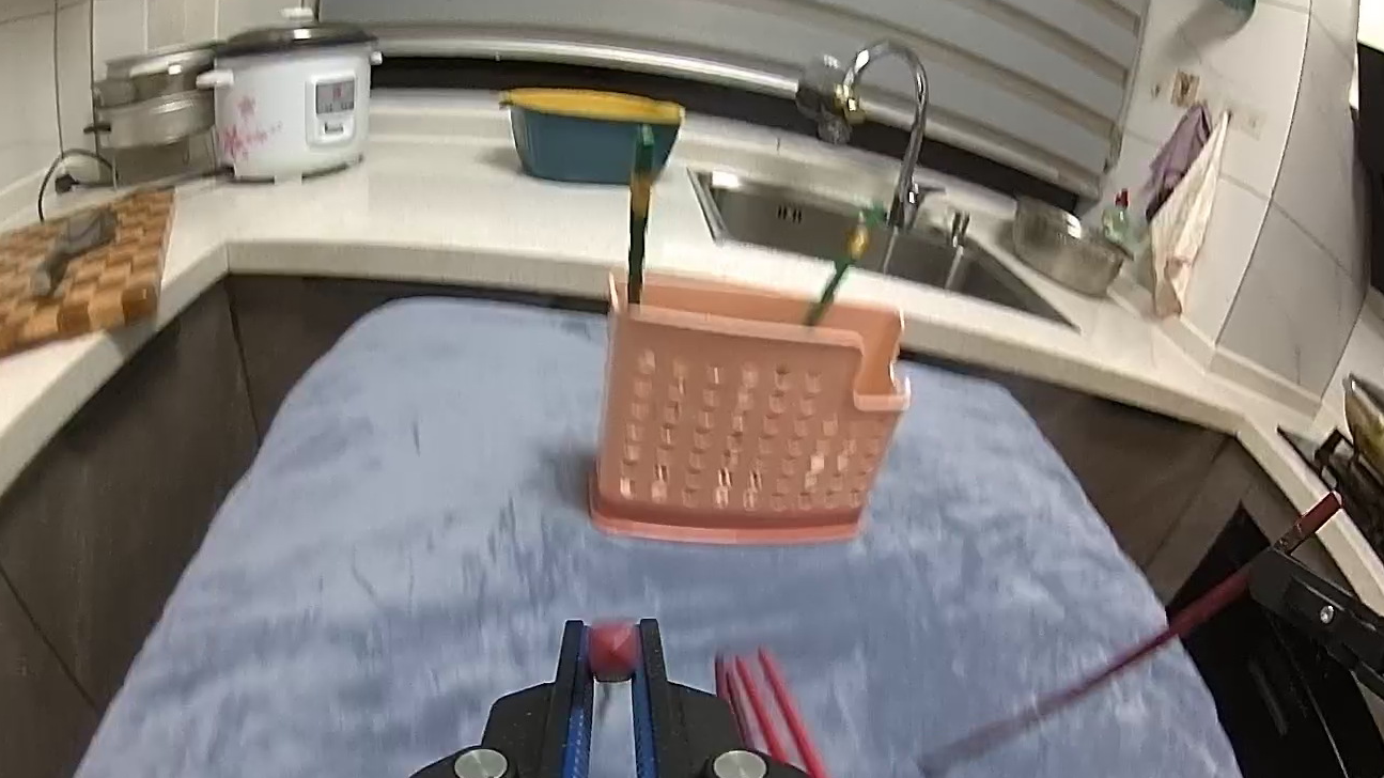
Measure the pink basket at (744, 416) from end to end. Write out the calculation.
Actual span ≈ 16.0 cm
Endpoints: (737, 544), (768, 289)
Apparent span = √((768 − 737)² + (544 − 289)²) = 257 px
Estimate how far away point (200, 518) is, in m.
0.660
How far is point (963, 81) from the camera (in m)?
0.992
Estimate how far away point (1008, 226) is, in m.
1.115
